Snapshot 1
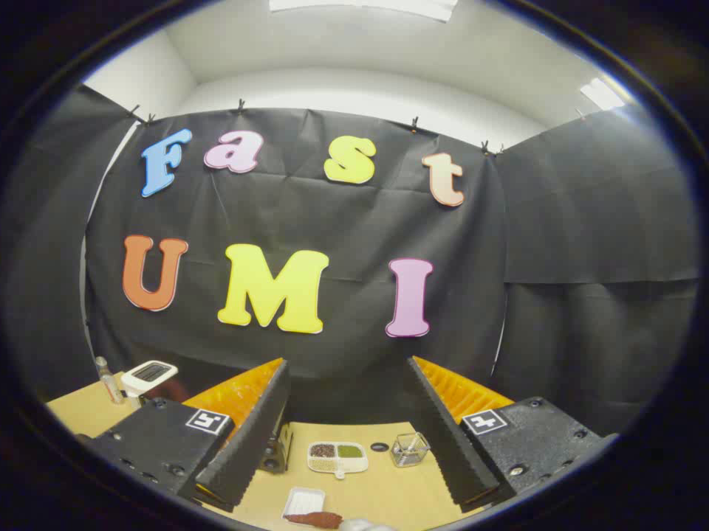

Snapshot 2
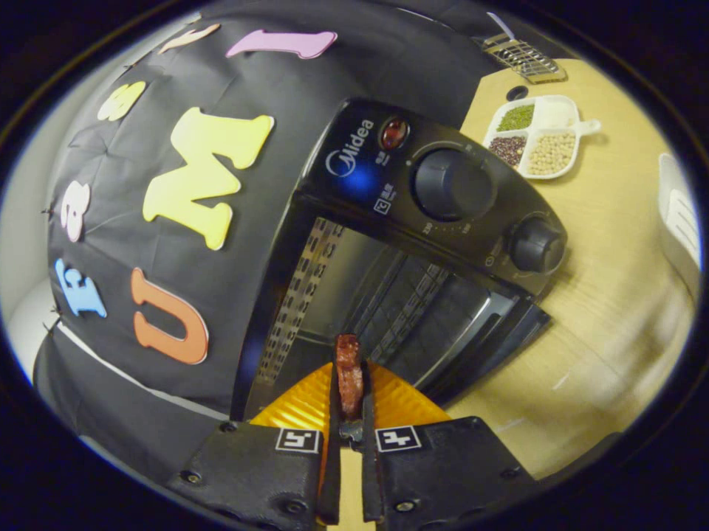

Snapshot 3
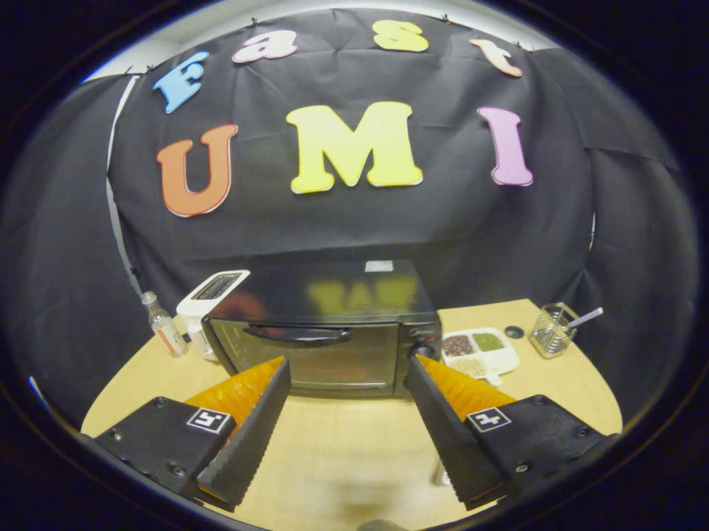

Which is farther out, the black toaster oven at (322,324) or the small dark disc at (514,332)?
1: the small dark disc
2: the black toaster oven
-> 1
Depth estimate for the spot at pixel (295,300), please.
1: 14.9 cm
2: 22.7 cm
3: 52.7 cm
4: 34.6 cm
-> 4
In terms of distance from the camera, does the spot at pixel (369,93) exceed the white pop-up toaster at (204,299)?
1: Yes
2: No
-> 1
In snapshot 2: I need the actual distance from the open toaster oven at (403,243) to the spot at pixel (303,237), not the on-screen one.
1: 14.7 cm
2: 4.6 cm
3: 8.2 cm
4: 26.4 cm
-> 2
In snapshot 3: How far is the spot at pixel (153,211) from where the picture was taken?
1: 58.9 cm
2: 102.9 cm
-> 1
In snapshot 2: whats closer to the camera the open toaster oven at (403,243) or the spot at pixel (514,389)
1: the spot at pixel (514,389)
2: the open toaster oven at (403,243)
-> 2
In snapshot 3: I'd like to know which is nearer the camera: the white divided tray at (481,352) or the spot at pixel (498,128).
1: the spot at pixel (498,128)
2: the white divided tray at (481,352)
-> 2
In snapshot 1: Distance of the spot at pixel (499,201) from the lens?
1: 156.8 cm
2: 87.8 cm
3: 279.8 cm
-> 2
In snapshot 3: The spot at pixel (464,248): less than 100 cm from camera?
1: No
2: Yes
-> 2
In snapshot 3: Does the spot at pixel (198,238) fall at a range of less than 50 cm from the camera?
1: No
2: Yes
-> 1
